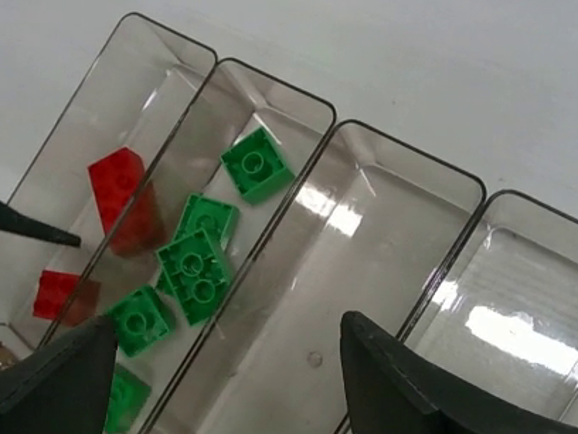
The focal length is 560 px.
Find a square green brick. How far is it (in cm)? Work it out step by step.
Location: (254, 163)
Edges: (241, 140), (273, 193)
Apparent size = √((273 − 241)² + (193 − 140)²) = 62 px
True size ≈ 3.7 cm
Depth = focal length × true size ÷ apparent size = 560 × 3.7 ÷ 62 = 33.4 cm
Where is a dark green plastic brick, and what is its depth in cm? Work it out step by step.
Location: (197, 271)
Edges: (172, 289), (227, 260)
Apparent size = √((227 − 172)² + (289 − 260)²) = 62 px
True size ≈ 3.6 cm
Depth = focal length × true size ÷ apparent size = 560 × 3.6 ÷ 62 = 32.5 cm
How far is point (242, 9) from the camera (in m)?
0.377
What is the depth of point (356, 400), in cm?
12.9
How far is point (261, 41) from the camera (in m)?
0.367
